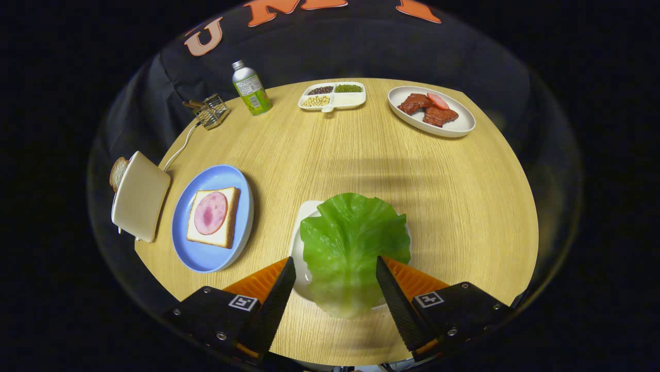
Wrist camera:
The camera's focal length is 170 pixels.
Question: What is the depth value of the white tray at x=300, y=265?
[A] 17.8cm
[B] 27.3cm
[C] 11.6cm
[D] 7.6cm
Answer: A

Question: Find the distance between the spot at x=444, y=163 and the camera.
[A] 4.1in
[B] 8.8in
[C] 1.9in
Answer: B

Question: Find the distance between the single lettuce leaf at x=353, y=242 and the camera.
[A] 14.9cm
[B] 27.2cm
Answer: A

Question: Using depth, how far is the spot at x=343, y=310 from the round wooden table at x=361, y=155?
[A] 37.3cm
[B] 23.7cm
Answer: B

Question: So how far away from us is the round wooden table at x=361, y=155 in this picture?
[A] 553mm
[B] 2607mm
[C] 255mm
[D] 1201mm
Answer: C

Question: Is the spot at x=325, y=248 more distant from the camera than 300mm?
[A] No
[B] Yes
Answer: A

